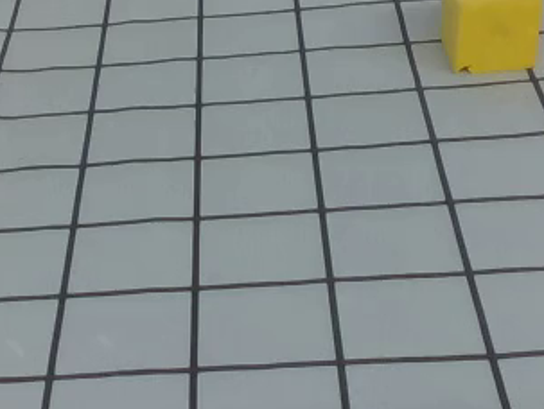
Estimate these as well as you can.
Input: Checking: how far is the point at [519, 293] from my camera right now?
Options: 143.6 cm | 73.7 cm | 37.8 cm | 19.4 cm
Output: 37.8 cm
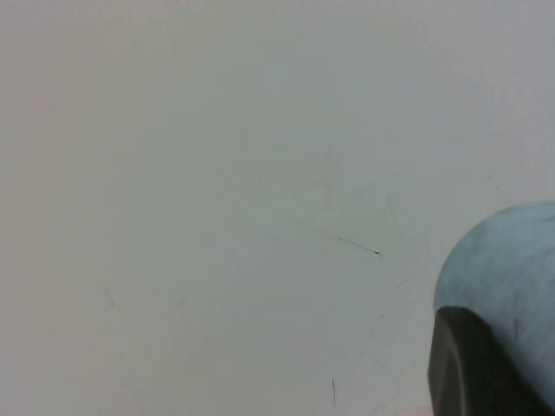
Input: Checking: how far is the point at [518, 393] from my camera right now?
Options: 12.4 cm | 18.9 cm | 29.0 cm | 8.1 cm
Output: 8.1 cm
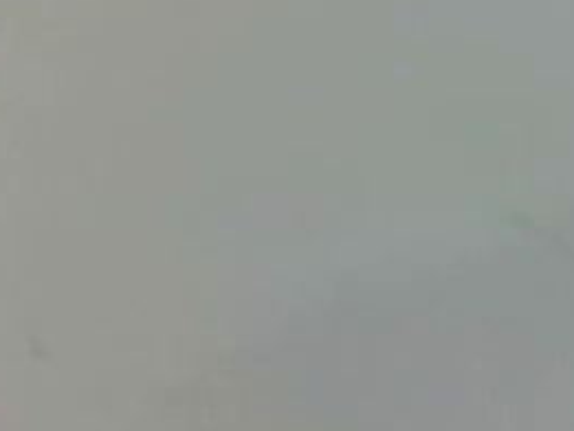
Input: Checking: how far is the point at [528, 377] from my camera right now?
Options: 23.8 cm | 53.0 cm | 35.6 cm | 79.0 cm
Output: 53.0 cm
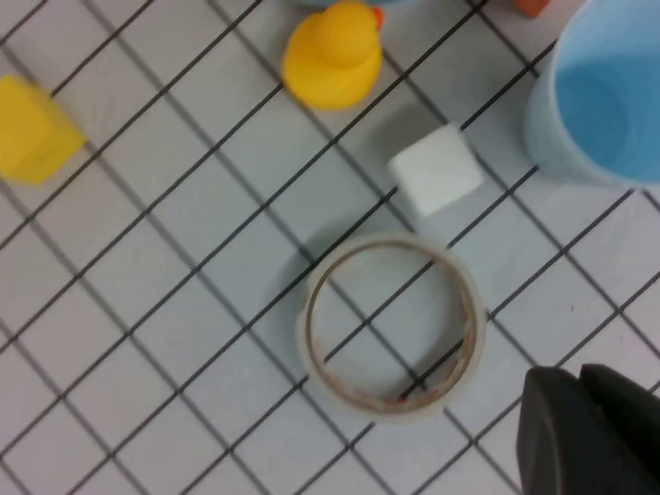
Input: Checking: how far is the point at [174, 453] from my camera right now?
Options: 20.2 cm | 32.9 cm
Output: 32.9 cm
